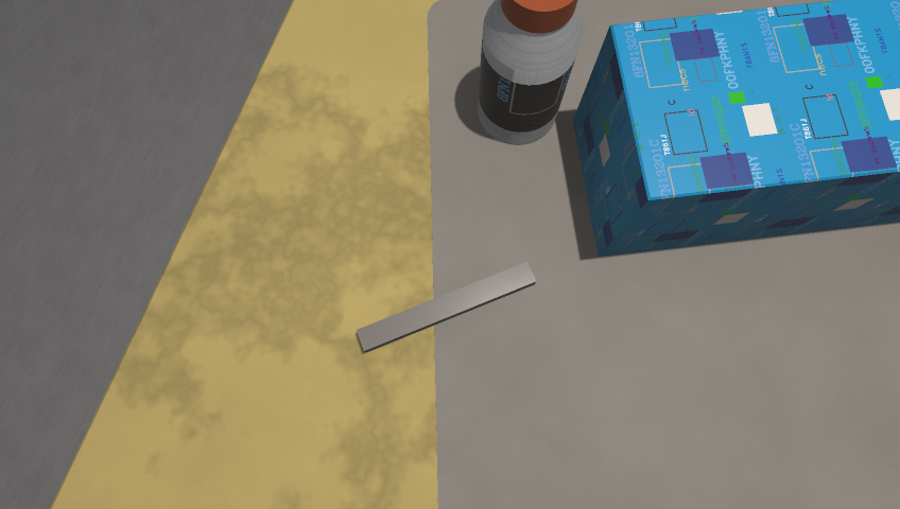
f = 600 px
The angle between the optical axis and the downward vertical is 15 degrees.
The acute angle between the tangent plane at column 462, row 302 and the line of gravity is 90 degrees.
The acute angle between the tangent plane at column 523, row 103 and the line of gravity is 0 degrees.
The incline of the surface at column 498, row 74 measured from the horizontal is 89 degrees.
